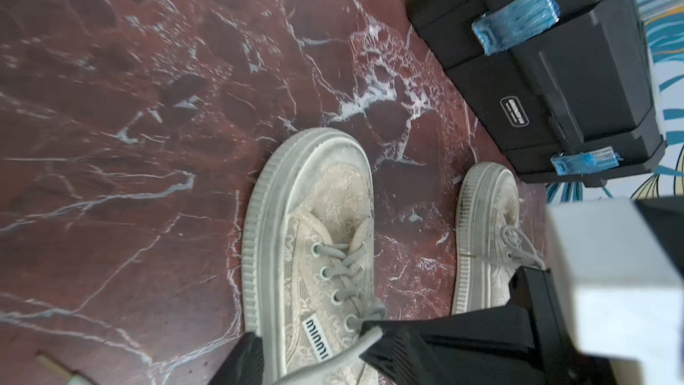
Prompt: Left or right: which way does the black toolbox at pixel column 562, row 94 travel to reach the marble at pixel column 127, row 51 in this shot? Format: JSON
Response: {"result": "left"}

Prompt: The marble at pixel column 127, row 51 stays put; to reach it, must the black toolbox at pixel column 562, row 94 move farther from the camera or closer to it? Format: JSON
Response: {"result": "closer"}

